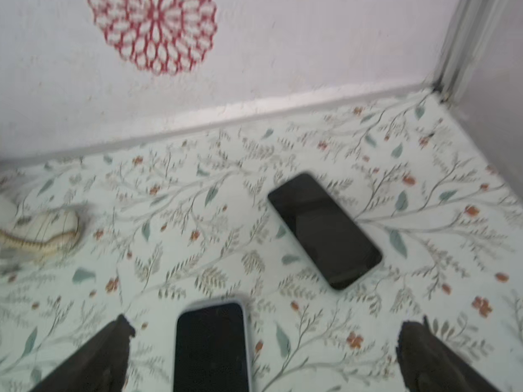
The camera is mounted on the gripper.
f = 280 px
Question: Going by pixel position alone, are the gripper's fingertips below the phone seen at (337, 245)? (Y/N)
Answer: Y

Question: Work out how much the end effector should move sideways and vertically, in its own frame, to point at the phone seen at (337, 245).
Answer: Right 8.0 cm / down 11.8 cm

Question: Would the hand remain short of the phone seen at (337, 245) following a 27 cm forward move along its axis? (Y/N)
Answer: N

